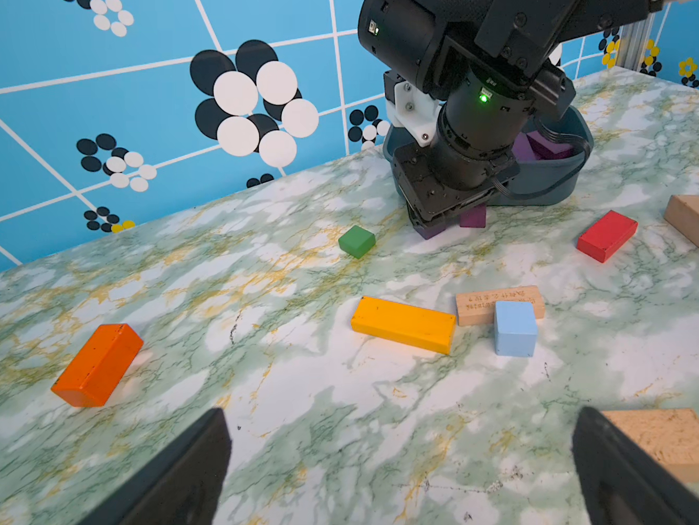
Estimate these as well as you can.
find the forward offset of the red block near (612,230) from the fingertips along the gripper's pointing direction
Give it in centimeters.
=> Roughly 25.9 cm.
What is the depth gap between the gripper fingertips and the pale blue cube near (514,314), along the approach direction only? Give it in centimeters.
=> Roughly 16.5 cm.
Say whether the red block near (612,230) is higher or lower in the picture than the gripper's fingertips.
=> Higher.
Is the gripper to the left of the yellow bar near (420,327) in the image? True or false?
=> True.
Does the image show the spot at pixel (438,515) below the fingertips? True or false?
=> True.
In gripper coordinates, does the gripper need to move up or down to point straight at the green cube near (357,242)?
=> Down.
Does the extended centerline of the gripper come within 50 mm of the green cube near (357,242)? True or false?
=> False.
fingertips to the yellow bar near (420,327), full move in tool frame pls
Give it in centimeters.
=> Right: 2.4 cm / down: 12.3 cm / forward: 17.3 cm.
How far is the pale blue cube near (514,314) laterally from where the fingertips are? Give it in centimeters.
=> Right: 9.9 cm.
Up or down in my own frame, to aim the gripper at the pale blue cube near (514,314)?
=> Down.
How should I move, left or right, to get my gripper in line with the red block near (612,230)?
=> Right.
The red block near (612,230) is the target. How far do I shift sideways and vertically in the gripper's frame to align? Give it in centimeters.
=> Right: 22.5 cm / down: 8.1 cm.
